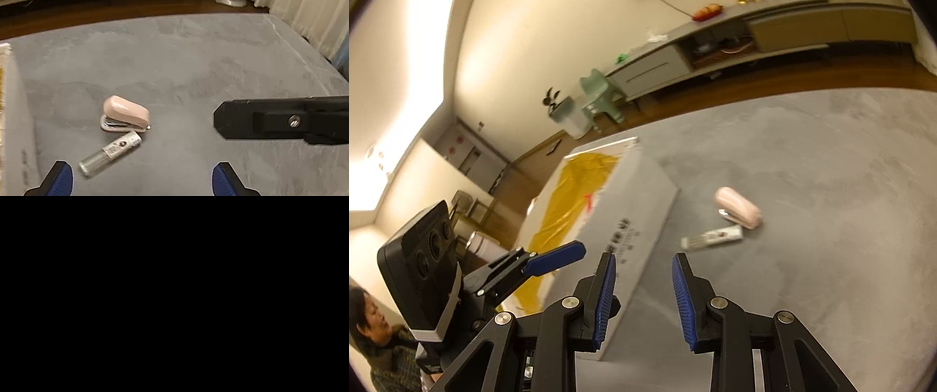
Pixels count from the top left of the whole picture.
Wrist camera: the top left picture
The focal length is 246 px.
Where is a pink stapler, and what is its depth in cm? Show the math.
Position in the image: (125, 113)
Opposite edges: (103, 113), (149, 114)
Apparent size = √((149 - 103)² + (114 - 113)²) = 46 px
Physical size ≈ 5.6 cm
Depth = focal length × physical size / apparent size = 246 × 5.6 / 46 = 29.9 cm
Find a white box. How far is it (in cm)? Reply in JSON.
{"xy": [18, 133], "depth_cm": 19.4}
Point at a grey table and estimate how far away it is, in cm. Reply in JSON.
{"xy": [202, 77], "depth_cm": 40.4}
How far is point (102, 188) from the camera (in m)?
0.259
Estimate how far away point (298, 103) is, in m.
0.091
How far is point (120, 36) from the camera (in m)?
0.465
